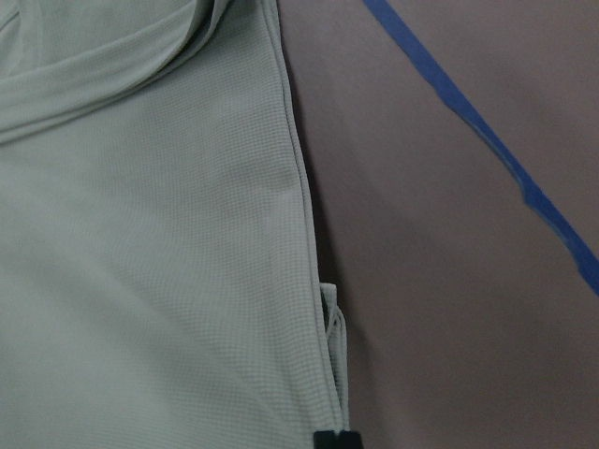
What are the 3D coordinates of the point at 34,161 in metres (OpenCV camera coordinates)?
(-0.187, -0.043, 0.302)

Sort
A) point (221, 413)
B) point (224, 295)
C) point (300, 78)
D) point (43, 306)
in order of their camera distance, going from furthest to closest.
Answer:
point (43, 306) > point (300, 78) > point (224, 295) > point (221, 413)

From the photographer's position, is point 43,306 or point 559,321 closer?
point 559,321

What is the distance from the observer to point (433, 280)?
0.221 m

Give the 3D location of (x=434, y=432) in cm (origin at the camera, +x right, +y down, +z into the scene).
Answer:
(6.7, 10.5, 21.6)

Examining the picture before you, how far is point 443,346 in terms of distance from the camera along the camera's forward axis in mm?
218

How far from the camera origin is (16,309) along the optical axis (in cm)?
28.1

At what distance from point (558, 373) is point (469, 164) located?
0.108m

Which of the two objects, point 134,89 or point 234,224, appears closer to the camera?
point 234,224

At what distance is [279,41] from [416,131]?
9.7cm

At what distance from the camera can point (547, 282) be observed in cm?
20.5

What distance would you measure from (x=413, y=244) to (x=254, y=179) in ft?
0.308

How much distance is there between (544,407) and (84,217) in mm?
278

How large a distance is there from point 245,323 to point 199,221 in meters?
0.070

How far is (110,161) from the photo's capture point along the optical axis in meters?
0.281

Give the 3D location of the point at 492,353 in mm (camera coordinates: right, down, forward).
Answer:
(93, 63, 210)

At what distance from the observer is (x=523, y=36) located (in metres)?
0.215

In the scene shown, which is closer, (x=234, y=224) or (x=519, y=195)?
(x=519, y=195)

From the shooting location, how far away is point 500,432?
207mm

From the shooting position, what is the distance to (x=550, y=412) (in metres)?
0.201

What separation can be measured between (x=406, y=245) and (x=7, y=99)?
0.954ft

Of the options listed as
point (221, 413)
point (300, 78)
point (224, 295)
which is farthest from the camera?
point (300, 78)

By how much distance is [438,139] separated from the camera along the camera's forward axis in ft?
0.736
